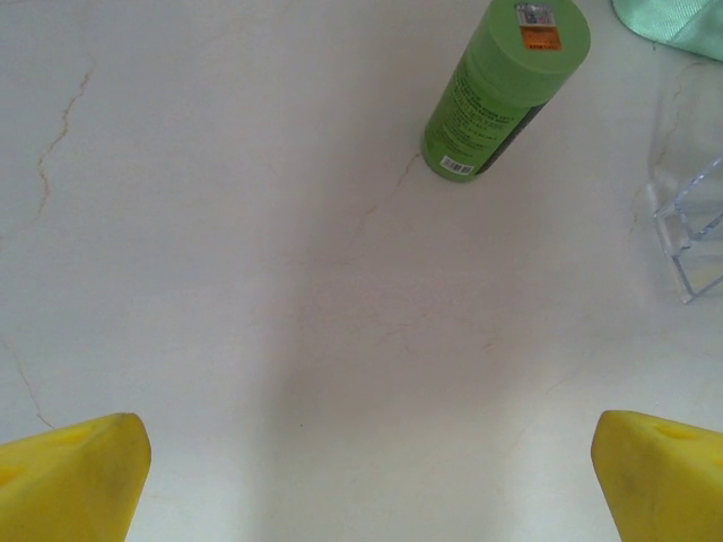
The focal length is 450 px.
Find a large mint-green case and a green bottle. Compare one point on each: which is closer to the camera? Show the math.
Large mint-green case: at (678, 20), depth ≈ 32.6 cm
Green bottle: at (506, 88), depth ≈ 20.0 cm
Comparison: 20.0 < 32.6
Answer: green bottle
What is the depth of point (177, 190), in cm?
25.9
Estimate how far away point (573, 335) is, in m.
0.27
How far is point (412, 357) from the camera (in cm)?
25.4
